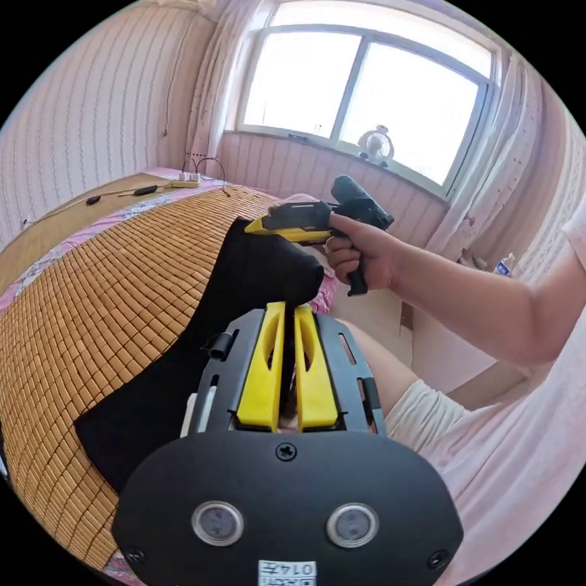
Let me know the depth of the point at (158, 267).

20.5 in or so.

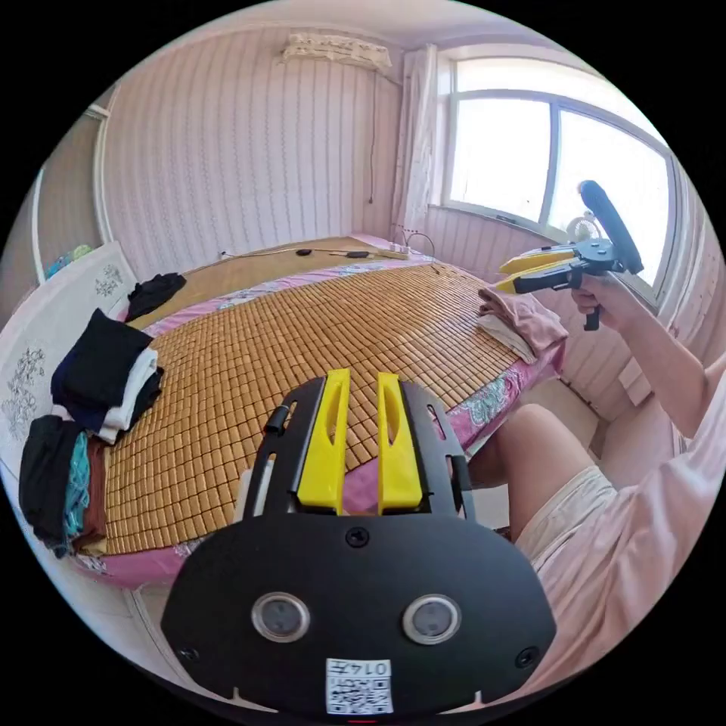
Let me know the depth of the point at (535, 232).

46.8 in or so.

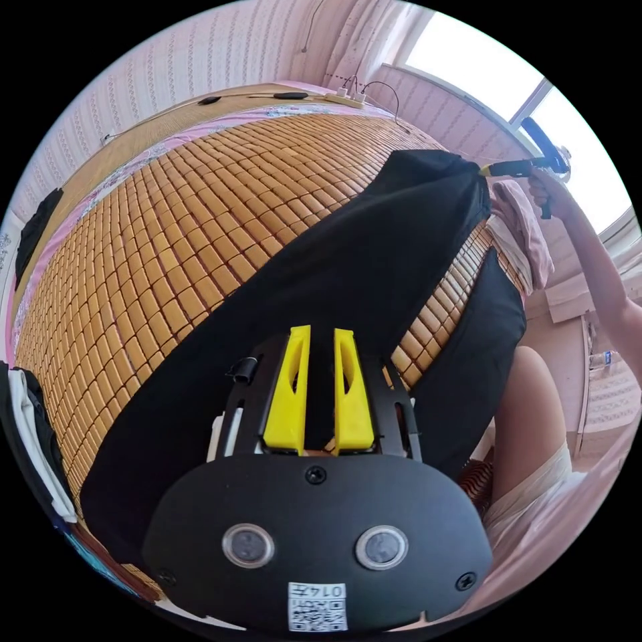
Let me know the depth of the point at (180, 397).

6.7 in or so.

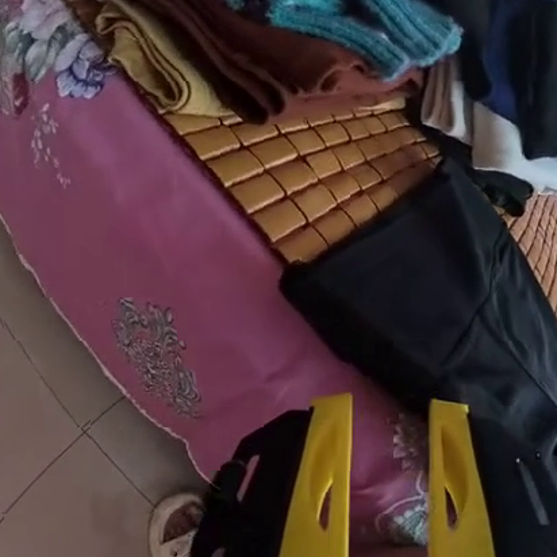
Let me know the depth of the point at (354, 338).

10.7 in or so.

